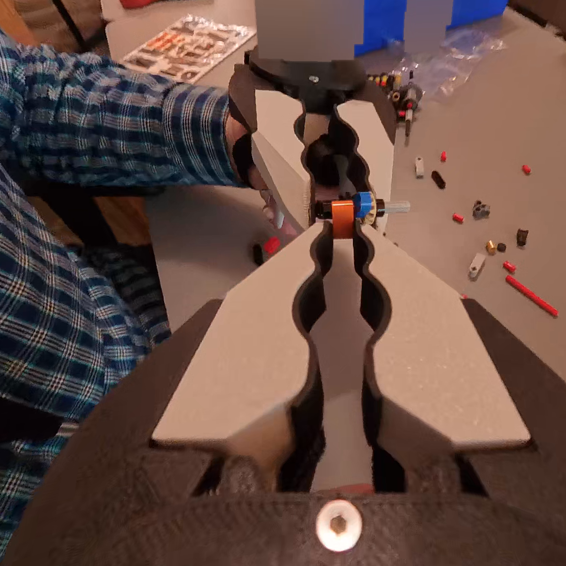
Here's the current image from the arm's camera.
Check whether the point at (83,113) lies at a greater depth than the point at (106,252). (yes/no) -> no
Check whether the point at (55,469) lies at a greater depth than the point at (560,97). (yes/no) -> no
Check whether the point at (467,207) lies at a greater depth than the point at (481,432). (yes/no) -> yes
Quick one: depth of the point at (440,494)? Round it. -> 2 inches
